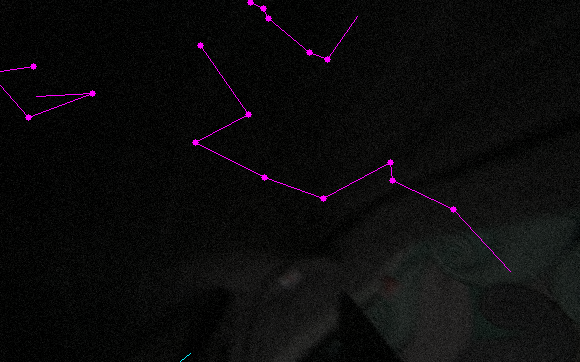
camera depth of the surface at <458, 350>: 58 centimetres
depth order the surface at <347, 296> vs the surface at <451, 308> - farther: The surface at <451, 308>
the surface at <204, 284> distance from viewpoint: 8 centimetres
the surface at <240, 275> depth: 9 centimetres
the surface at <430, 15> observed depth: 4 centimetres
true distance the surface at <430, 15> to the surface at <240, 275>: 10 centimetres
